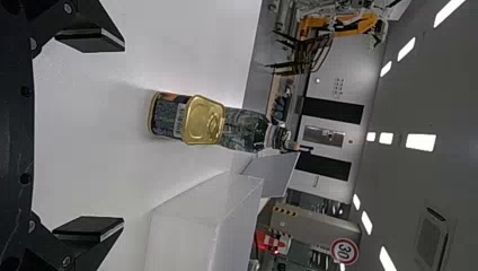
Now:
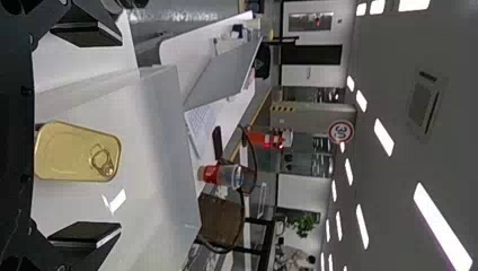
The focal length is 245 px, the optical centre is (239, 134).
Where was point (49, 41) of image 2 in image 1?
[207, 148]
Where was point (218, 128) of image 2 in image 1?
hidden
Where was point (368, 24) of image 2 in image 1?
[376, 150]
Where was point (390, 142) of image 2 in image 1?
out of view
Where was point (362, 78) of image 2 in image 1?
[367, 199]
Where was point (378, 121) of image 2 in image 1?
[383, 249]
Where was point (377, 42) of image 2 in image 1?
[385, 169]
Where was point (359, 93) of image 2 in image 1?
[364, 213]
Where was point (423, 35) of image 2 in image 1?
[429, 174]
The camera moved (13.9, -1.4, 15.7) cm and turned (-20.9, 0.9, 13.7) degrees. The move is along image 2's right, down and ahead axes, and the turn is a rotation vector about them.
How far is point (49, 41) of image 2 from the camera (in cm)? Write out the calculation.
Match in image 1: (207, 148)
Lens distortion: small
Corrected for the turn = (207, 148) rotated by (20.9, -0.9, -13.7) degrees = (195, 65)
Disparity in x = 195 - 49 = 146 px
Pixels from centre = 195 - 239 = -44 px
Depth = (focal length * move right - pixels from centre * move ahead) / disparity = (245 * 13.9 - (-44) * 15.7) / 146 = (3405.5 - (-690.8)) / 146 = 4096.3 / 146 = 28.1 cm
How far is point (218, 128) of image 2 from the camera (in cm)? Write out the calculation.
Match in image 1: hidden, so can't triangulate
Estimated depth ≈ 115.3 cm
